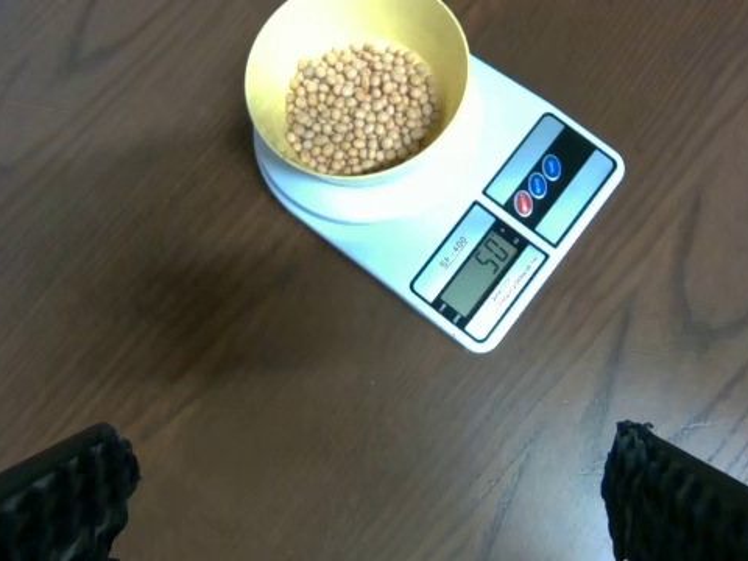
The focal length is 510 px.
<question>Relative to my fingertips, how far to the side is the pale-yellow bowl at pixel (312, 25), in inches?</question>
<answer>1.4 inches to the left</answer>
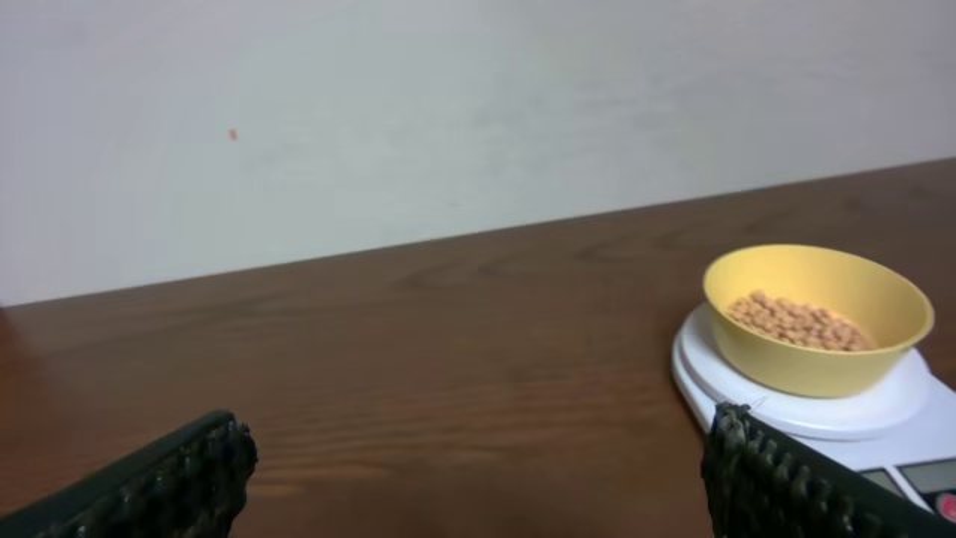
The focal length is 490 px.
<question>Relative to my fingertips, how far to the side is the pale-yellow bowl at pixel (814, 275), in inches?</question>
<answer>9.2 inches to the right</answer>
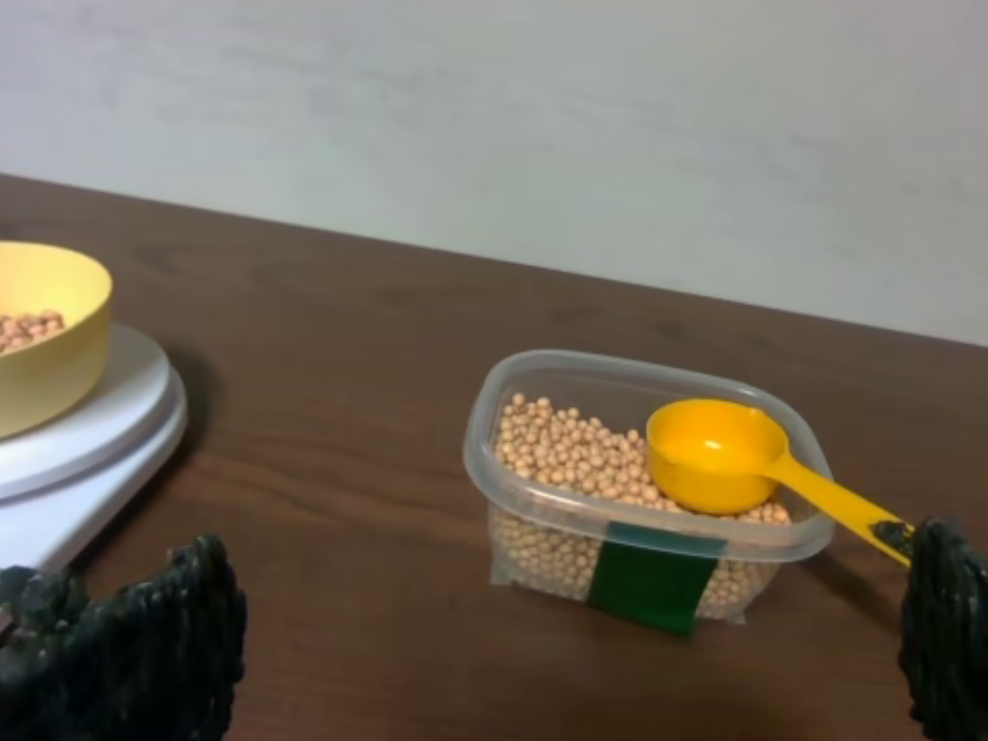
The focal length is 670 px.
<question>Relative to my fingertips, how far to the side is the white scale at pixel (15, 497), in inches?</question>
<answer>8.8 inches to the left</answer>
